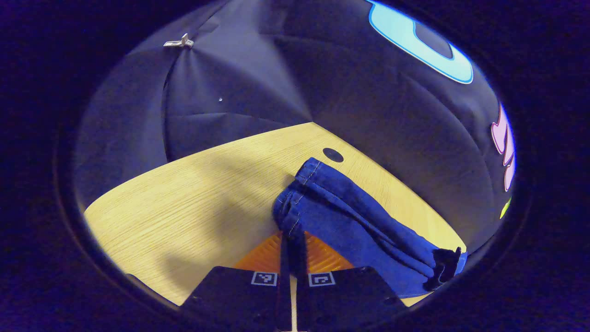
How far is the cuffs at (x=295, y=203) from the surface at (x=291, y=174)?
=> 6.5 cm
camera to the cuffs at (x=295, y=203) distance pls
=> 16.6 cm
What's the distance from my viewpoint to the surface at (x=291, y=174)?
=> 22.1 cm
